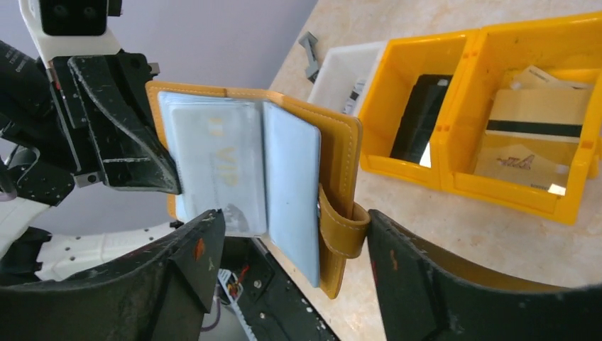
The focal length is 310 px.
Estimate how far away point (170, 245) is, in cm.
9.5
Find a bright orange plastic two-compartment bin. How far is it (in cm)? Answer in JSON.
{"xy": [431, 55], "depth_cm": 40.2}
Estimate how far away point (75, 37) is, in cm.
22.4
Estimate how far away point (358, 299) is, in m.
0.414
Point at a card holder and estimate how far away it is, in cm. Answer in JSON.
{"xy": [343, 217], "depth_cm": 14.2}
